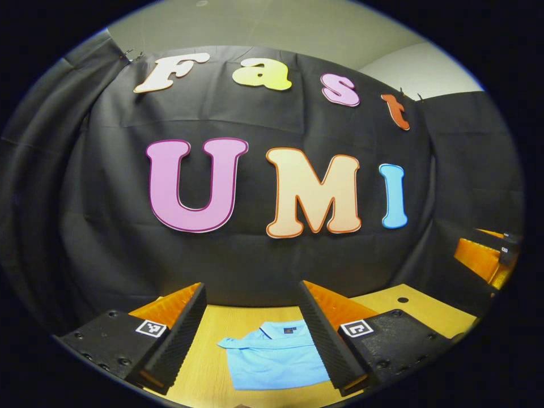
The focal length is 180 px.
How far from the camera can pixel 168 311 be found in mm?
71

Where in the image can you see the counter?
[209,362]

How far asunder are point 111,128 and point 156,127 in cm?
20.2

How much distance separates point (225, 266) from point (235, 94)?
2.126 feet

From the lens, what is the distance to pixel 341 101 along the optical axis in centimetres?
60.9

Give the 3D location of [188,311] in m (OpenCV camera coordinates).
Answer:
(-0.045, 0.069, 0.077)

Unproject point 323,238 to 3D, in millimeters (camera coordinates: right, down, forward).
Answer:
(155, 117, 519)

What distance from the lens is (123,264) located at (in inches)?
16.94

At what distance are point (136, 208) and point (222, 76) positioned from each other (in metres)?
0.628

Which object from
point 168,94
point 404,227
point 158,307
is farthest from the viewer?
point 404,227

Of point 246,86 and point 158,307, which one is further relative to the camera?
point 246,86

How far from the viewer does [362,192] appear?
1.785 ft

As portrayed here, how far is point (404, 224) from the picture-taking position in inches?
22.77

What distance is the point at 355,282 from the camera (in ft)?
1.854

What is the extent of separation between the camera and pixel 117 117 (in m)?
0.407

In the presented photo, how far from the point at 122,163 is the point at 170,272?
1.409ft

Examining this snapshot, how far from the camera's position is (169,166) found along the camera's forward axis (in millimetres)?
445

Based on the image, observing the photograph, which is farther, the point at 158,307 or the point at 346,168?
the point at 346,168
